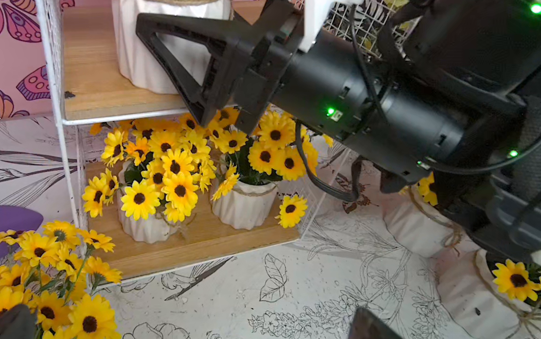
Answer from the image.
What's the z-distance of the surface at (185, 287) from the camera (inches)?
Maybe 15.4 inches.

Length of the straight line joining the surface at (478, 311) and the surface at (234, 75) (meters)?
About 0.424 meters apart.

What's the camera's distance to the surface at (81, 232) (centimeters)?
Somewhere near 25.4 centimeters.

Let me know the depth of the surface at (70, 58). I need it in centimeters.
Roughly 23.2 centimeters from the viewpoint.

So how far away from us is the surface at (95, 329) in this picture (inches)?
I'd estimate 8.4 inches.

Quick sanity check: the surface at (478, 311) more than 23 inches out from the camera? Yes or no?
no

